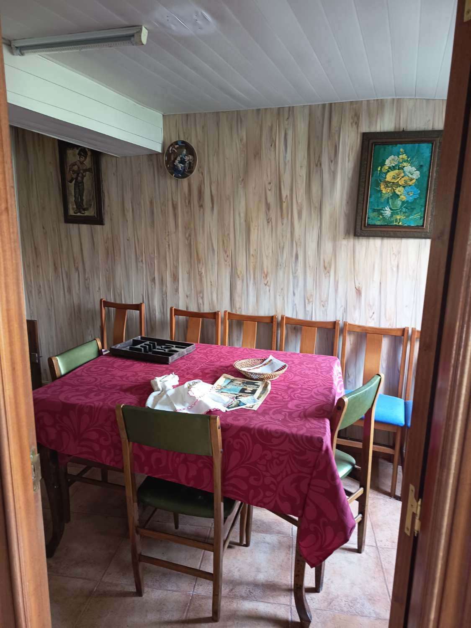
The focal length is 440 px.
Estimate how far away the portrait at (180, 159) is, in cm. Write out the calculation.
Edges: (179, 140), (179, 179)
Physical size ≈ 26.2 cm
Size in the image = 179 - 140 = 39 px
Distance from the camera = focal length * physical size / size in the image = 440 * 26.2 / 39 = 295.6 cm
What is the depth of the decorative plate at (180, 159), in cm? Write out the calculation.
Edges: (180, 140), (180, 179)
Physical size ≈ 26.0 cm
Size in the image = 179 - 140 = 39 px
Distance from the camera = focal length * physical size / size in the image = 440 * 26.0 / 39 = 293.3 cm
